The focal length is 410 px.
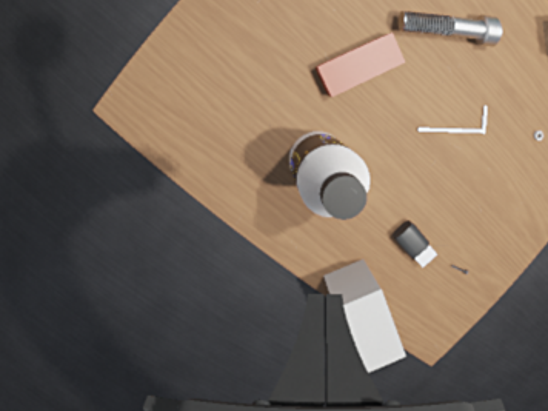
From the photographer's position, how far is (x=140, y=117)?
0.360m

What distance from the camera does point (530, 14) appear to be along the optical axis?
340mm

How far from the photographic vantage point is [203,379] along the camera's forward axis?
1.509 ft

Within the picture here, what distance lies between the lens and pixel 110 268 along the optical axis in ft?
1.343

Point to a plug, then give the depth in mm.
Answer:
(413, 242), 393 mm

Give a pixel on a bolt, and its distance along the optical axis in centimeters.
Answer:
(454, 26), 32.1 centimeters

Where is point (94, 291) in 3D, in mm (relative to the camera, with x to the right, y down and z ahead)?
(-197, 98, 418)

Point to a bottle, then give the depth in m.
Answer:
(330, 176), 0.271 m

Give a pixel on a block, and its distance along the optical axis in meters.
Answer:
(359, 65), 0.337 meters

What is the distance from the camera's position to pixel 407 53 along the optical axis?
0.351 m

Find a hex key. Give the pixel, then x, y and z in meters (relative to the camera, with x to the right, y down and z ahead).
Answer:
[457,130], at (0.183, -0.073, 0.374)

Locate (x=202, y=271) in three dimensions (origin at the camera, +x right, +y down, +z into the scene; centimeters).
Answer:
(-7.4, 6.8, 41.4)

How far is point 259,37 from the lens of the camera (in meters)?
0.343

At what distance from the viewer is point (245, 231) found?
40.0 cm

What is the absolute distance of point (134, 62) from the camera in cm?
34.4
